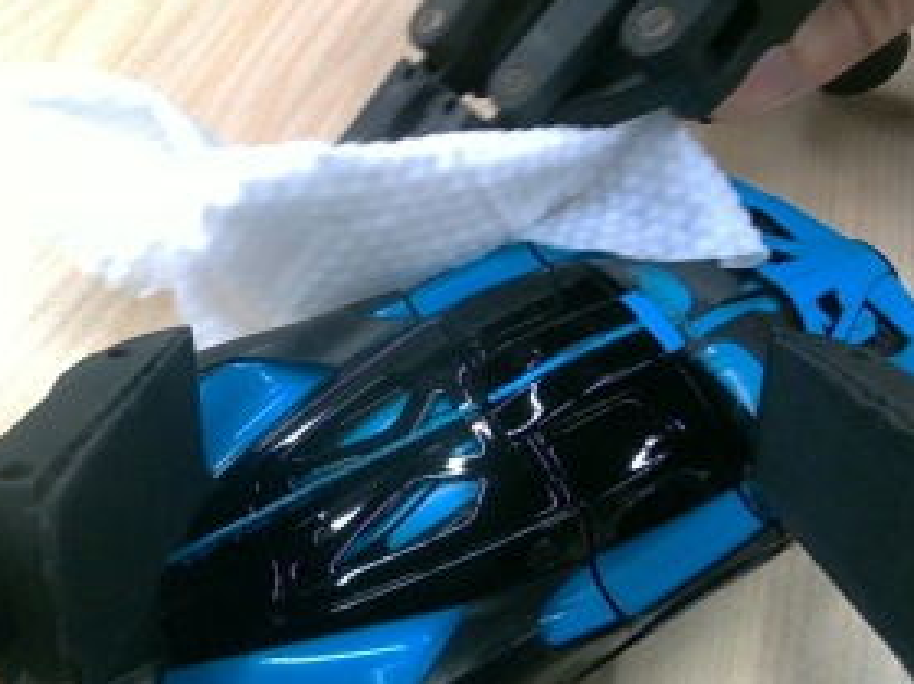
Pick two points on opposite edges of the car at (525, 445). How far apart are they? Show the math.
True size ≈ 6.2 cm
Edges: (463, 265), (599, 661)
Apparent size = sqrt((599 - 463)^2 + (661 - 265)^2) = 419 px
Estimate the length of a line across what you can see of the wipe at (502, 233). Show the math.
True size ≈ 12.2 cm
Edges: (56, 203), (762, 251)
Apparent size = sqrt((762 - 56)^2 + (251 - 203)^2) = 708 px
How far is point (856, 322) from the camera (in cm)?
11.1
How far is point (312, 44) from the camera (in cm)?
20.3
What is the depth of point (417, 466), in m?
0.093
